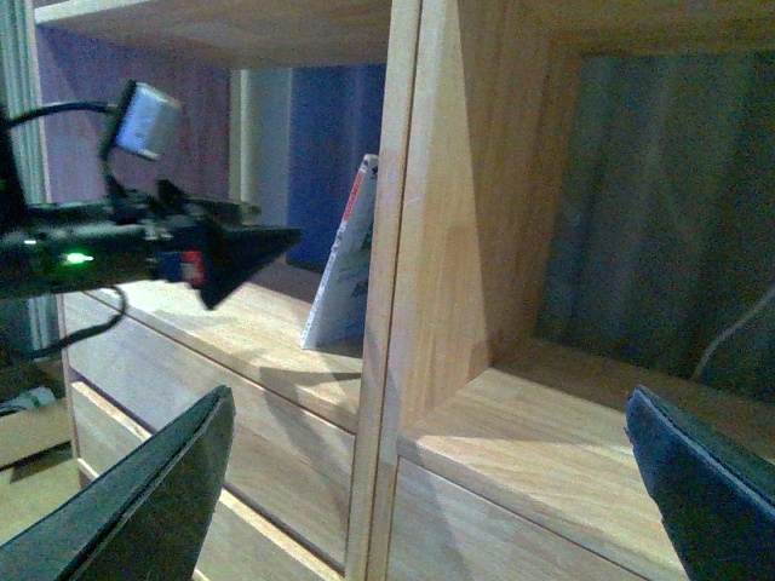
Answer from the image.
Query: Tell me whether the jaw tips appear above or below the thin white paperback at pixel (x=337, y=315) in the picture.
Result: below
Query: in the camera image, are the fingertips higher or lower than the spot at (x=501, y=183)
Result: lower
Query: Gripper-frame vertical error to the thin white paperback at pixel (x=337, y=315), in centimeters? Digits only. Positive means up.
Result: -19.2
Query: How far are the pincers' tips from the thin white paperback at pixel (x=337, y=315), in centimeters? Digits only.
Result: 39.3
